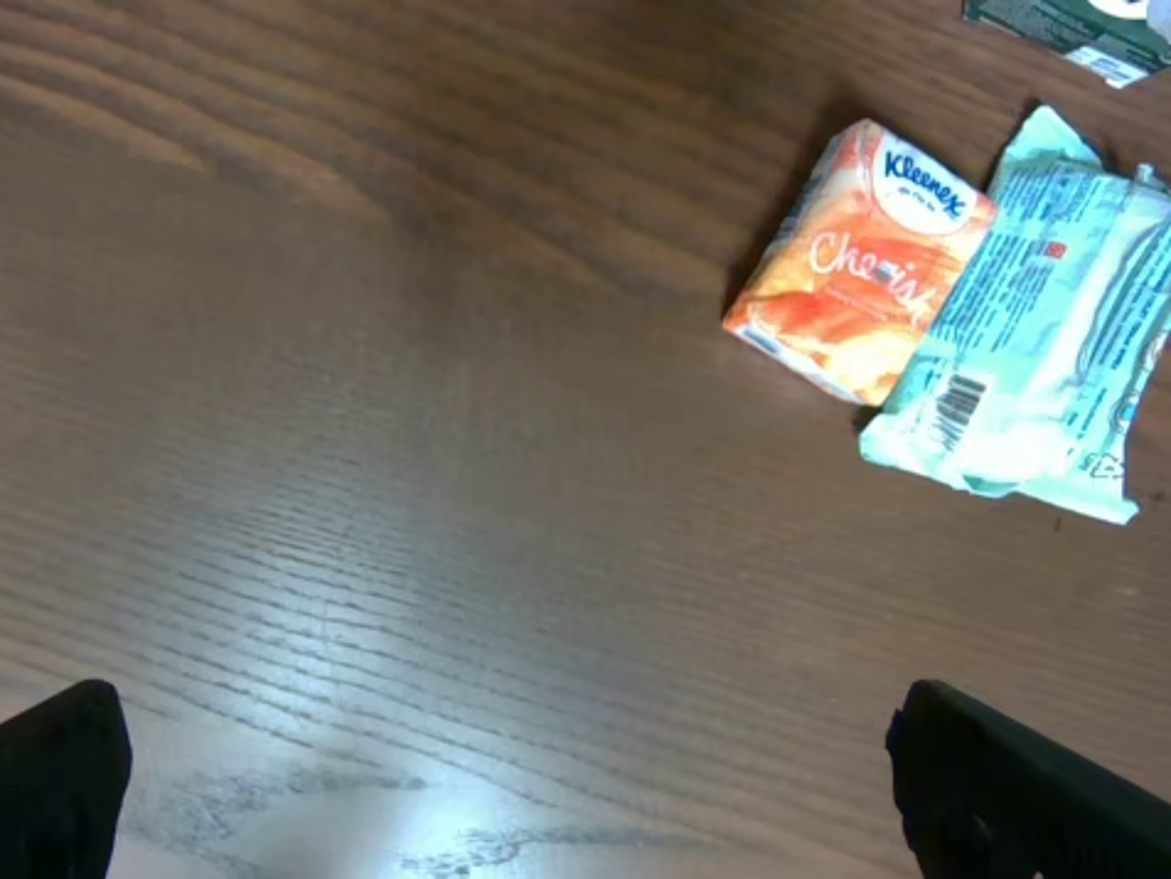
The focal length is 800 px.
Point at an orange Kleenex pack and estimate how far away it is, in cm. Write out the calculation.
Position in the image: (881, 235)
Endpoints: (798, 369), (927, 157)
Size in pixels = sqrt((927 - 798)**2 + (369 - 157)**2) = 248 px
True size ~ 7.4 cm
Distance = focal length * true size / size in pixels = 800 * 7.4 / 248 = 23.9 cm
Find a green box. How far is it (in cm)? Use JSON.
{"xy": [1123, 38], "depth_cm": 24.8}
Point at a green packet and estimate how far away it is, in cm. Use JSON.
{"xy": [1002, 422], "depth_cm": 24.8}
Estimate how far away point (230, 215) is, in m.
0.26
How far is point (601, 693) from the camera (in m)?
0.28
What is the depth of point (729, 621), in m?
0.28
